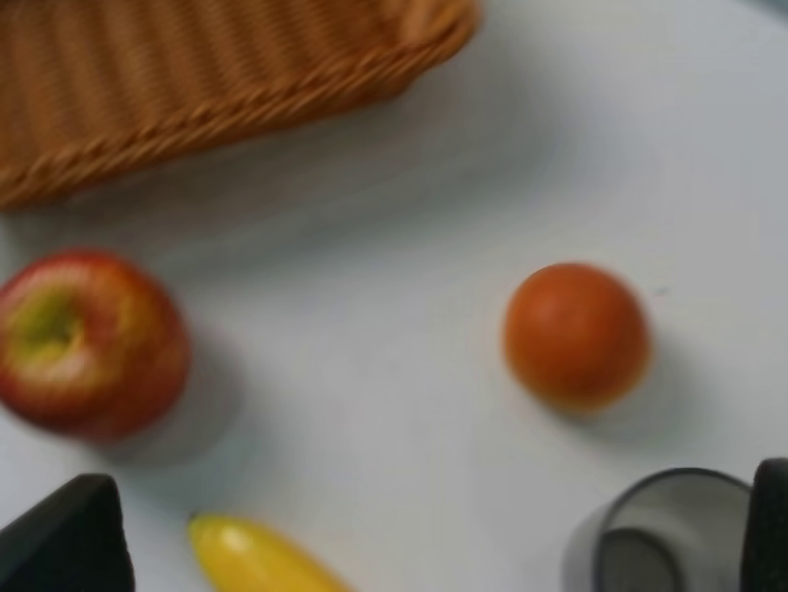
Compute the lateral displacement of the cup seen at (668, 535) from the center of the fingertips. Roughly is fine.
right by 0.10 metres
How far would the fingers have to move in a straight line to touch the basket seen at (139, 63)? Roughly is fine.
about 0.37 metres
From the fingertips, how far forward (along the gripper axis) is the cup seen at (668, 535)? Roughly is fine.
about 0.17 metres
gripper cam: up or down to line up with the cup seen at (668, 535)?
down
